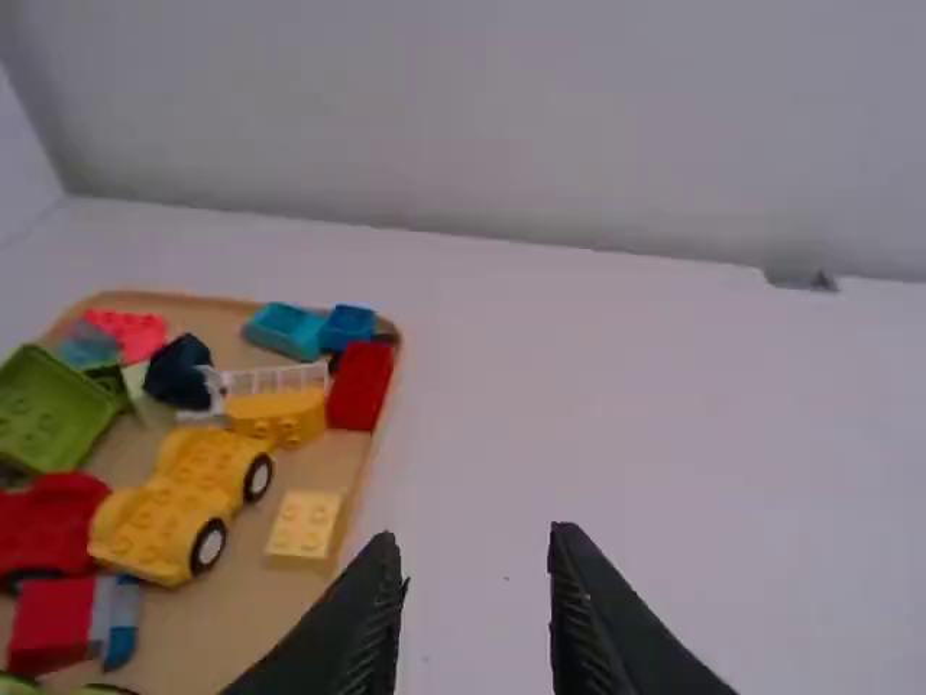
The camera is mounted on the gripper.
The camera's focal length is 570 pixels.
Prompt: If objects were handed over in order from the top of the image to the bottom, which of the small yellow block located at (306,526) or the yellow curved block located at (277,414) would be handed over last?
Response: the small yellow block

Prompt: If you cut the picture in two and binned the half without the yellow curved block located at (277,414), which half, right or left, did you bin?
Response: right

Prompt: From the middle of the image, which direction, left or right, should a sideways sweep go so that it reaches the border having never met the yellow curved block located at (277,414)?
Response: right

